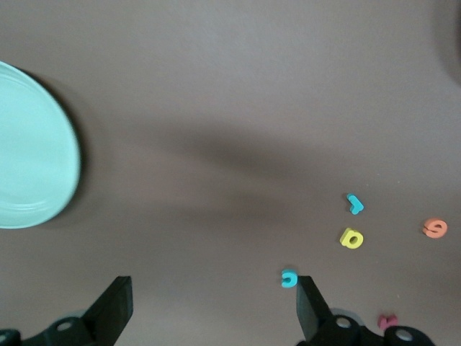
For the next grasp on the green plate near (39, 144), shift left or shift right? left
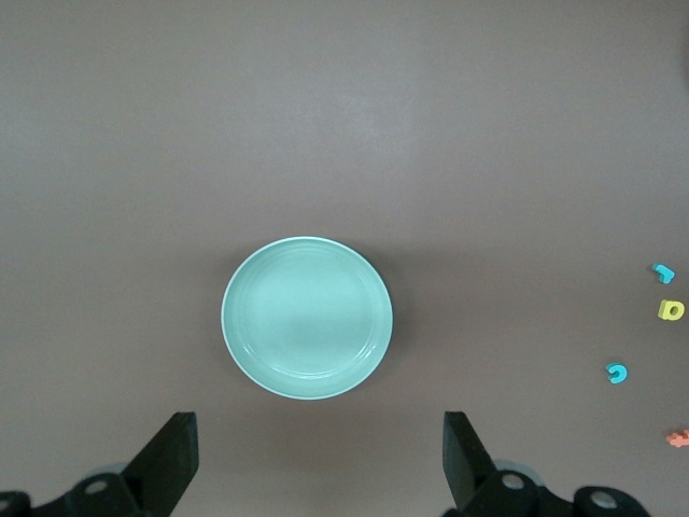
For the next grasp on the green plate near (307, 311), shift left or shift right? left
